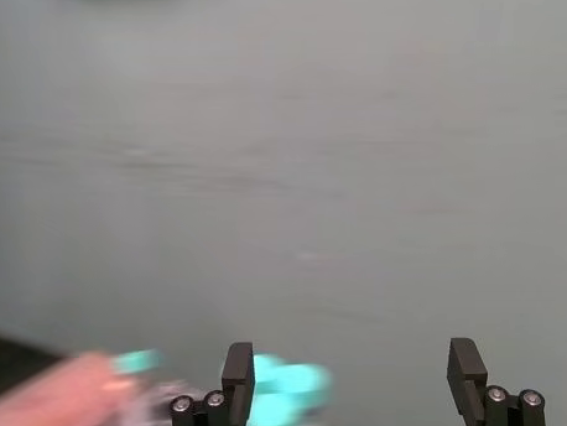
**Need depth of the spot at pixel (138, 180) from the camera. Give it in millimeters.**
857 millimeters

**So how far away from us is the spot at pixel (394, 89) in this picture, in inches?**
24.1 inches

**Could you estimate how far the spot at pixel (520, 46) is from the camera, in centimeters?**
53.3 centimeters

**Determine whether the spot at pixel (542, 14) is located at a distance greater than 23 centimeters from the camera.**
yes

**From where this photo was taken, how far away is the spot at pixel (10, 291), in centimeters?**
112.4 centimeters

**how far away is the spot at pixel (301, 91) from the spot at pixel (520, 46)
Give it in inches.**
11.3 inches

